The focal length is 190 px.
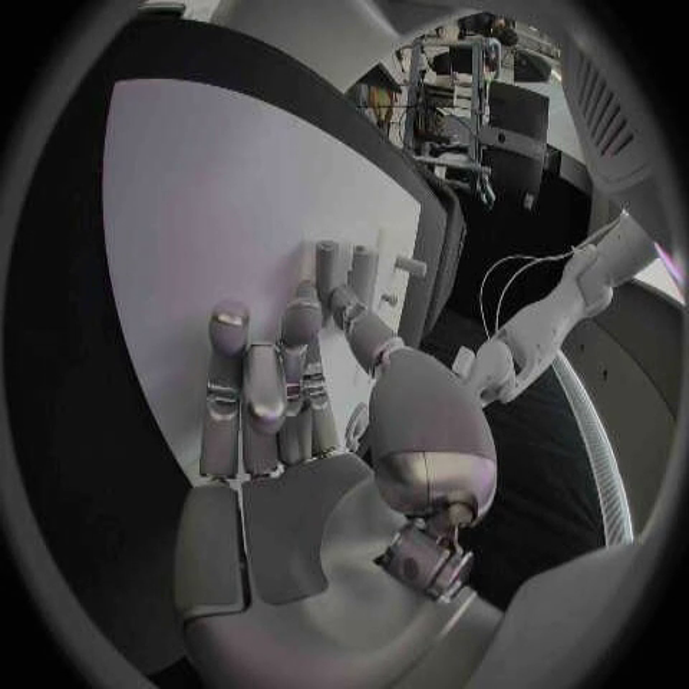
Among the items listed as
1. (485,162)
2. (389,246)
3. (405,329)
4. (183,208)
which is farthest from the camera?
(485,162)

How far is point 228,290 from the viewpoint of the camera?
0.092 meters

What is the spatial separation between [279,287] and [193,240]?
5.8cm

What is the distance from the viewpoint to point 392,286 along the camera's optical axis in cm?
27.1

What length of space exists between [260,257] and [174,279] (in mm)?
48

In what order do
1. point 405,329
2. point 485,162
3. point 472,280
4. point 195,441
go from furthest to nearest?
point 472,280 > point 485,162 > point 405,329 > point 195,441

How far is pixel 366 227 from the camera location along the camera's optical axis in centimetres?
17.3

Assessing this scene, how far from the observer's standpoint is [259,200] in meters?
0.088

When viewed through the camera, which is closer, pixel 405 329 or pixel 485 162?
pixel 405 329

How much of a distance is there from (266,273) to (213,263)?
0.108ft

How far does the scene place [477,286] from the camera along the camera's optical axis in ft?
7.047

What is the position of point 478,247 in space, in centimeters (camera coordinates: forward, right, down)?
(186.6, 169.1, -93.0)

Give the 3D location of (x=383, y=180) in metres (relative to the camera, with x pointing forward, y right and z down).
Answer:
(0.172, 0.047, -0.138)

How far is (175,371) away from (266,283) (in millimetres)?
66

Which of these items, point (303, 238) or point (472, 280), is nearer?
point (303, 238)

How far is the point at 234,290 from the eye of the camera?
0.095 m

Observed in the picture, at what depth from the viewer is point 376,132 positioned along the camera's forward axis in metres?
0.146

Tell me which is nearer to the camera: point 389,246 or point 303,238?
point 303,238

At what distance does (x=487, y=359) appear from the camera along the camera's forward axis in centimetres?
32.4

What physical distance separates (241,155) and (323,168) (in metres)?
0.060

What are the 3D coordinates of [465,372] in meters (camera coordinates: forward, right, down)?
(0.353, 0.266, 0.049)

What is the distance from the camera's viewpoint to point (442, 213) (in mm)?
475

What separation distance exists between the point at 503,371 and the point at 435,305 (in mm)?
736
